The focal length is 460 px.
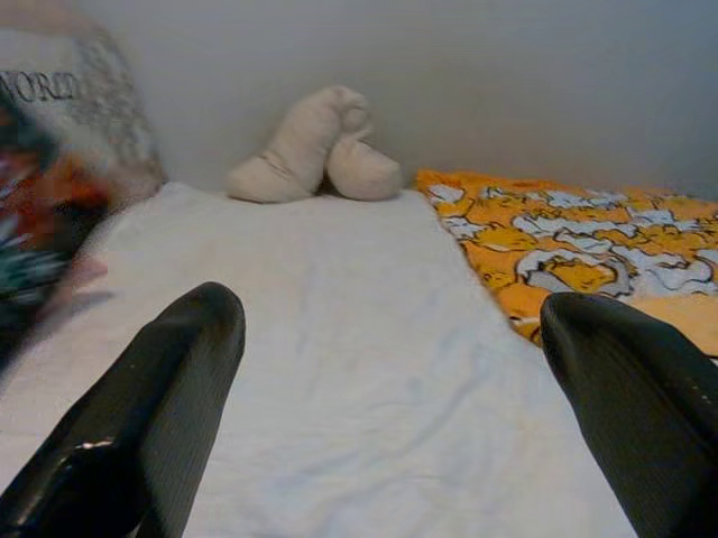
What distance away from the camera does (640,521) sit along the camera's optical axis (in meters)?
0.07

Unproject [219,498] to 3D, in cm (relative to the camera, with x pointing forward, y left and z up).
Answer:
(32.5, 9.8, -16.4)

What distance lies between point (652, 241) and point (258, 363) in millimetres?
770

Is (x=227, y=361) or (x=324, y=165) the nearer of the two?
(x=227, y=361)

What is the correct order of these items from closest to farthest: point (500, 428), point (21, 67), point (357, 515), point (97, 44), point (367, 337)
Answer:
point (357, 515) < point (500, 428) < point (367, 337) < point (21, 67) < point (97, 44)

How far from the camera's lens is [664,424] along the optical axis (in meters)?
0.07

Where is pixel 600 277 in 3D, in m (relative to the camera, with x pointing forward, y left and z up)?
(0.679, -0.364, -0.014)

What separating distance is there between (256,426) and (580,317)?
1.168 ft

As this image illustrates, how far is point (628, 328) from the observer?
0.248 feet

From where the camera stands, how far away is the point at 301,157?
47.50 inches

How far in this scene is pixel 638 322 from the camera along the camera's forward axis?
0.252ft

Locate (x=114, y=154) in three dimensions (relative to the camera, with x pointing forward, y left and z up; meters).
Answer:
(1.171, 0.623, 0.293)

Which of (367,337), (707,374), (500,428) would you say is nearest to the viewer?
(707,374)

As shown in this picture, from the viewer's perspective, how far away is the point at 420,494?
33.3cm

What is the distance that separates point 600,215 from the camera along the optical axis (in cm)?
105.1

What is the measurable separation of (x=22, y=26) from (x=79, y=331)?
766 millimetres

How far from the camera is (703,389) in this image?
61 mm

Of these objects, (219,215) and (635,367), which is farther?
(219,215)

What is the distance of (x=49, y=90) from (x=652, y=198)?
147.3cm

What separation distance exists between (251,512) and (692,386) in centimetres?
31.8

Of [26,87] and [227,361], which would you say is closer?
[227,361]

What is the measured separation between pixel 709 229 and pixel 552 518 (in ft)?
2.93

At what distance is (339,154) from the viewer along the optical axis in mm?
1215
